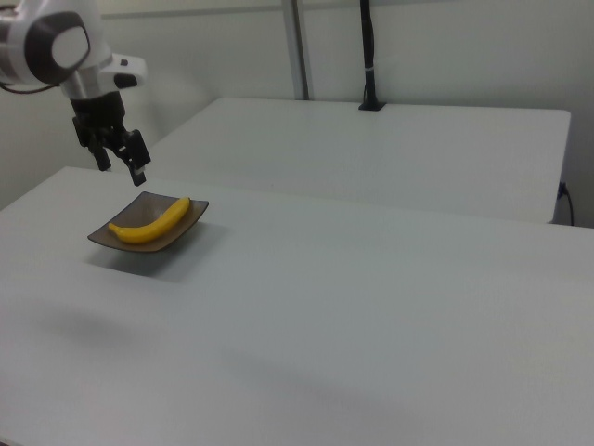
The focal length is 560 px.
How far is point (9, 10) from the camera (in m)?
0.723
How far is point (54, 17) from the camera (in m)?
0.728
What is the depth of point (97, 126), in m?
0.882
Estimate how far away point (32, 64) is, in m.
0.714
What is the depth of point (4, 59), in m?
0.717
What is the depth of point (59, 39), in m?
0.727
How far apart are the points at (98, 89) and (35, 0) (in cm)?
15.2
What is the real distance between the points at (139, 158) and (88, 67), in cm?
16.5
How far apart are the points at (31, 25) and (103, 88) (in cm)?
15.4
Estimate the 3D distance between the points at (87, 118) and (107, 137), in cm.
4.7
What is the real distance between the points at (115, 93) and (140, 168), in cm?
12.9
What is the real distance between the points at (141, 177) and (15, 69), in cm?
27.3
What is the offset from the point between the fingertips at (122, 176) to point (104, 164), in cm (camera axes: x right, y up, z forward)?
-3.7, 2.1, 1.4
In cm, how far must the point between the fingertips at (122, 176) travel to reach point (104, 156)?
5.1
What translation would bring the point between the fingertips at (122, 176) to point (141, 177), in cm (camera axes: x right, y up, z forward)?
4.3, -0.5, -3.9
